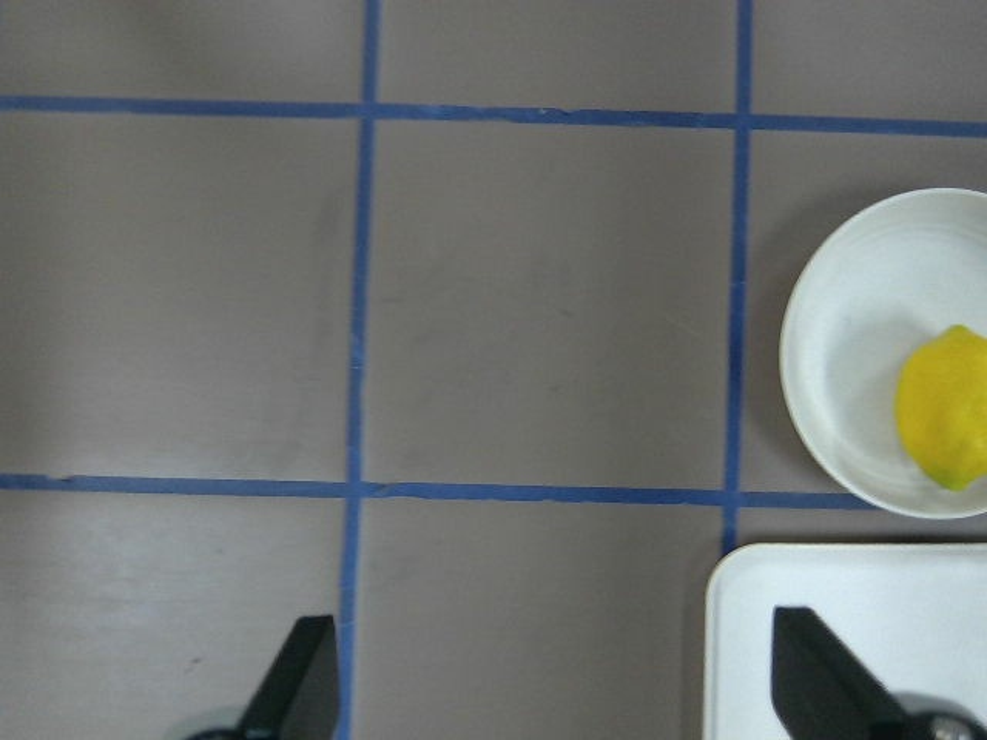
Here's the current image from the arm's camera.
does the tool need to go right to center on the lemon
Return a boolean.
True
Report the distance the lemon lies ahead of the fingertips along the gripper's heading. Round it.
25 centimetres
How far is the plate seen at (899, 276) from the fingertips, broken down into sideways, up-down and forward-back? Round it.
Right 24 centimetres, up 9 centimetres and forward 30 centimetres
As seen by the hand camera, should the hand move up or down to line up on the lemon?
Up
